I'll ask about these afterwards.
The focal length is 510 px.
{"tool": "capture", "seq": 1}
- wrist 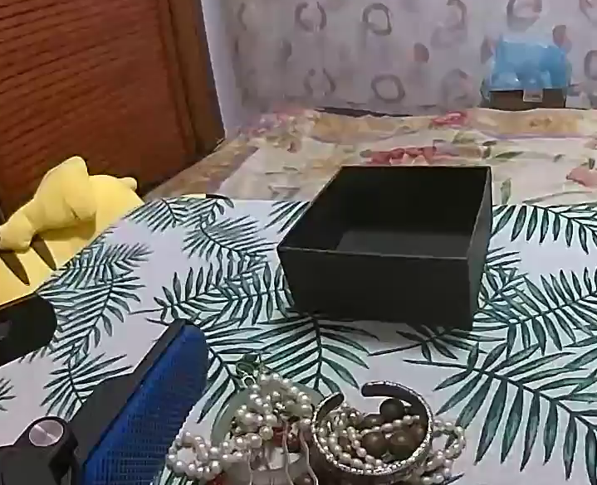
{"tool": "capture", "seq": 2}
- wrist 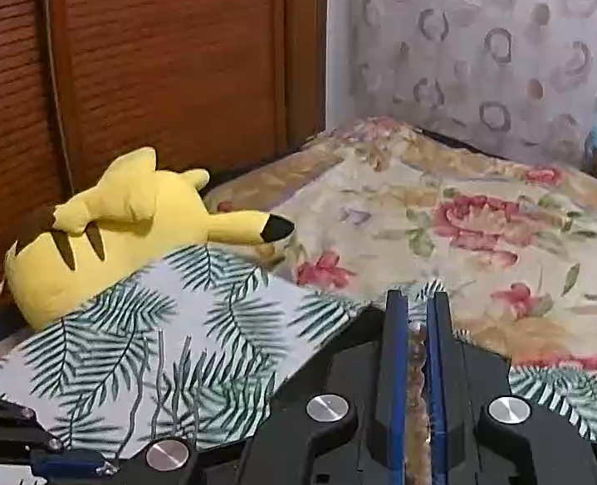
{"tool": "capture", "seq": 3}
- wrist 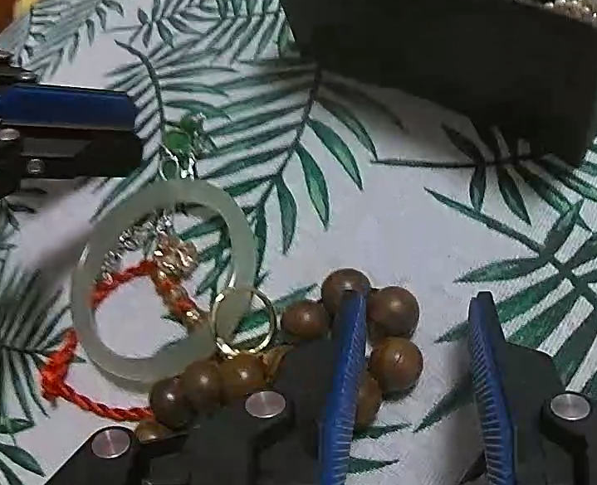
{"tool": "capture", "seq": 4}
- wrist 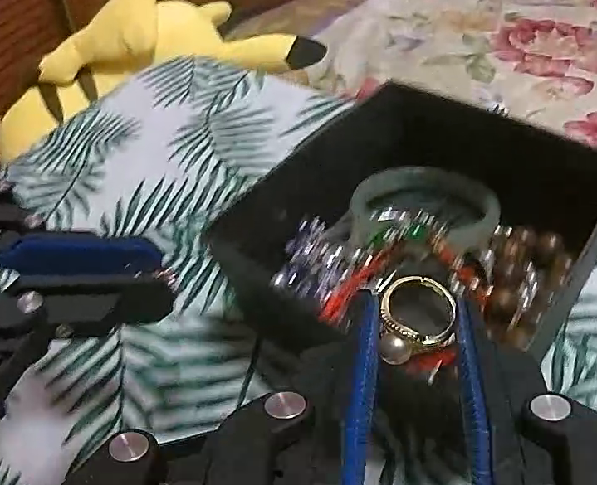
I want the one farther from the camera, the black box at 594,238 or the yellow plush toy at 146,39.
The yellow plush toy
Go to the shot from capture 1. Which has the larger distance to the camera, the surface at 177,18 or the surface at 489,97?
The surface at 489,97
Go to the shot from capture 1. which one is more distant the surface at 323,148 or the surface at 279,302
The surface at 323,148
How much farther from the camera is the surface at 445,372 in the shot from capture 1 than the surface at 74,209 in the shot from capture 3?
0.08 metres
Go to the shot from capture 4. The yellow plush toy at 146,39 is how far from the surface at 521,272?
0.63 metres
